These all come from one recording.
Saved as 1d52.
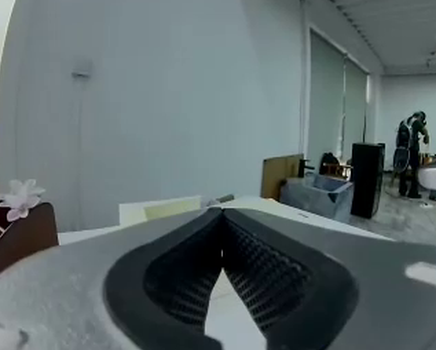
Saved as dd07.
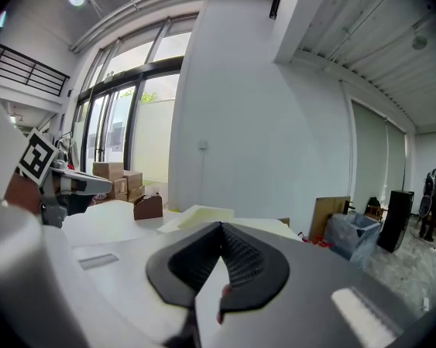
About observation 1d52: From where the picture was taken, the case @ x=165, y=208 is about 584 mm away.
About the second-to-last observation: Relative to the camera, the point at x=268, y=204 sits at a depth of 781 mm.
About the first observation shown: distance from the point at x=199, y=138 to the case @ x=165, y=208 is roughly 757 mm
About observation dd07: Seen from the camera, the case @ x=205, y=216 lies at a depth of 631 mm.
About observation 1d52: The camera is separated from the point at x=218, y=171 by 1439 mm.
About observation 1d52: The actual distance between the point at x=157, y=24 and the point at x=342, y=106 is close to 3319 mm.
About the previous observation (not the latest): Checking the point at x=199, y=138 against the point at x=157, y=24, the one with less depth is the point at x=157, y=24.
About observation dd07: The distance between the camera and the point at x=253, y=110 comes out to 1097 mm.
